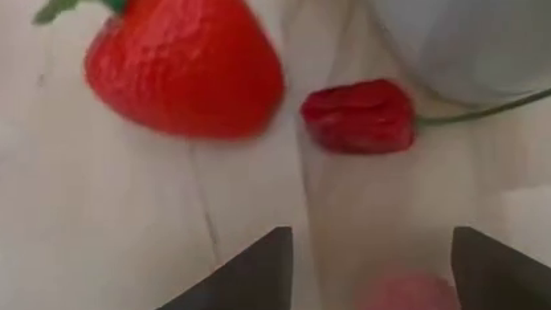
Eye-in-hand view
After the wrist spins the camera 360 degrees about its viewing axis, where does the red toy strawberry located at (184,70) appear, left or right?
left
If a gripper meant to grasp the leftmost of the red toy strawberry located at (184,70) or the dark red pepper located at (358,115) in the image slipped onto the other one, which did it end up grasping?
the dark red pepper
